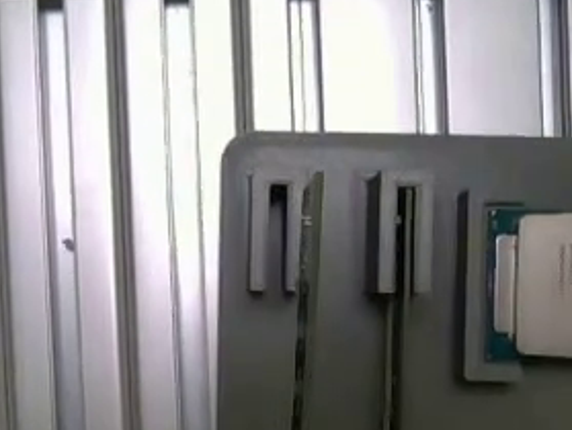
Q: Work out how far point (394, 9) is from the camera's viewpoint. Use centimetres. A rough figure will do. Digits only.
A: 27
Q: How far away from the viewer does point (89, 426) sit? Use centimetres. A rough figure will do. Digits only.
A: 25
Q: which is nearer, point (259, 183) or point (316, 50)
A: point (259, 183)
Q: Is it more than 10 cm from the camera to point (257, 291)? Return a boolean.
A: true
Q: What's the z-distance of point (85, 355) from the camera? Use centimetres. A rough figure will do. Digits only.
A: 25
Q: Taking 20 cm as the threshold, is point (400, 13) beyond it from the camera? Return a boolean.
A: true
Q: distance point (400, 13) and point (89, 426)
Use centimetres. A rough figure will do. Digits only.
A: 17
